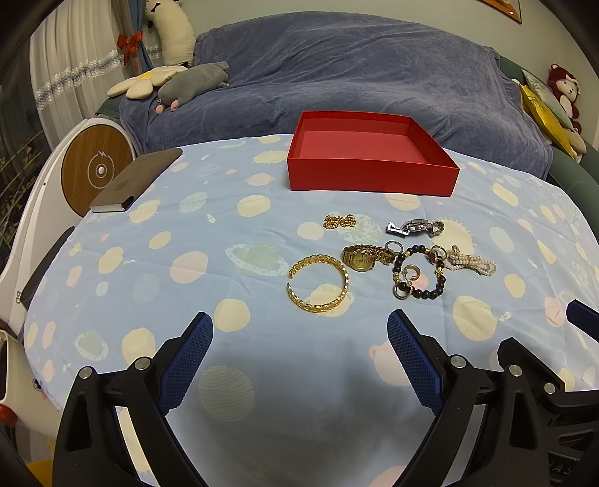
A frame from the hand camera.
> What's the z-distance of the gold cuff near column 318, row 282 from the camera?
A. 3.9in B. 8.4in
B
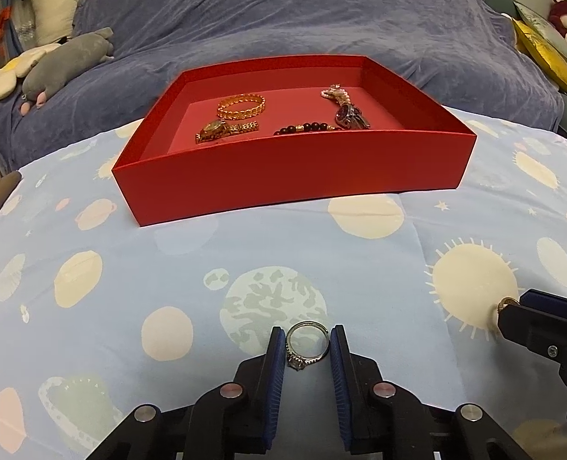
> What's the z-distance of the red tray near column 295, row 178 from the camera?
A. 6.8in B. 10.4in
A
